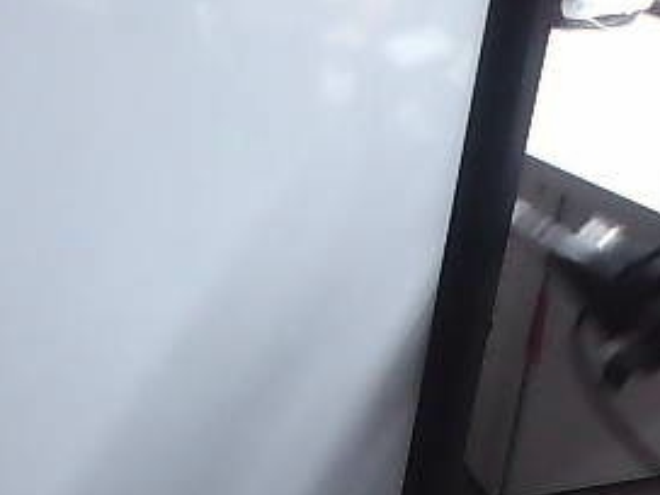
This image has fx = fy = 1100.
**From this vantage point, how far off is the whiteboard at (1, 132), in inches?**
13.6 in.

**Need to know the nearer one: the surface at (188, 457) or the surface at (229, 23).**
The surface at (229, 23).

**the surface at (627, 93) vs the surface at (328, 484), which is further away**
The surface at (627, 93).

